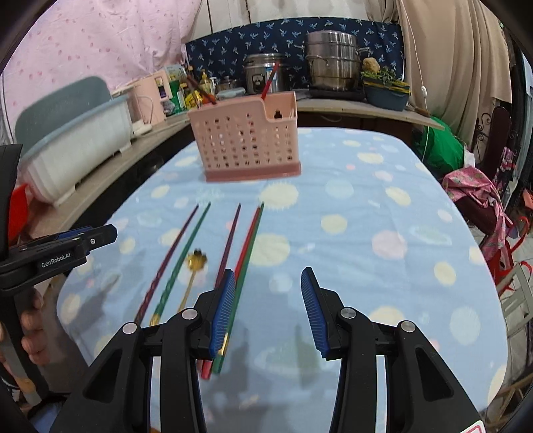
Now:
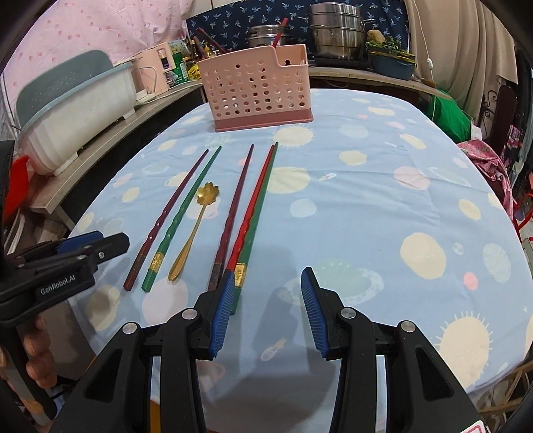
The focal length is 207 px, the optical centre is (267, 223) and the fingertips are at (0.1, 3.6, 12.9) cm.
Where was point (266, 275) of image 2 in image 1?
[246, 345]
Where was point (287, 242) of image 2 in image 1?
[264, 317]
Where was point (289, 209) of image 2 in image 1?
[268, 284]
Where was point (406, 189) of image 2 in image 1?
[381, 259]
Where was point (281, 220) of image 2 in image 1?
[261, 295]
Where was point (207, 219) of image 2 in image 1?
[196, 287]
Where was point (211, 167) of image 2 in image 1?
[200, 228]
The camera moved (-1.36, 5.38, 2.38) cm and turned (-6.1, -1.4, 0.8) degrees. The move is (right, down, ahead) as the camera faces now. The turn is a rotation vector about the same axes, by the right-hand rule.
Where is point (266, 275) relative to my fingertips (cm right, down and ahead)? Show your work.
Same point in image 1: (246, 345)
Lens distortion: too large to triangulate
Depth ≈ 15.1 cm
Right of the camera = (x − centre x) × depth ÷ focal length = (266 − 267) × 15.1 ÷ 207 = -0.1 cm
Down from the camera = (y − centre y) × depth ÷ focal length = (275 − 223) × 15.1 ÷ 207 = 3.8 cm
From the fingertips = (right, down, depth) − fingertips = (-0.1, 3.8, 15.1) − (0.1, 3.6, 12.9) = (-0.2, 0.2, 2.2) cm
Between the fingers? no
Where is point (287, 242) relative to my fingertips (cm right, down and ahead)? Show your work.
Same point in image 1: (264, 317)
Lens distortion: too large to triangulate
Depth ≈ 16.8 cm
Right of the camera = (x − centre x) × depth ÷ focal length = (287 − 267) × 16.8 ÷ 207 = 1.6 cm
Down from the camera = (y − centre y) × depth ÷ focal length = (242 − 223) × 16.8 ÷ 207 = 1.5 cm
From the fingertips = (right, down, depth) − fingertips = (1.6, 1.5, 16.8) − (0.1, 3.6, 12.9) = (1.5, -2.1, 3.9) cm
Between the fingers? no
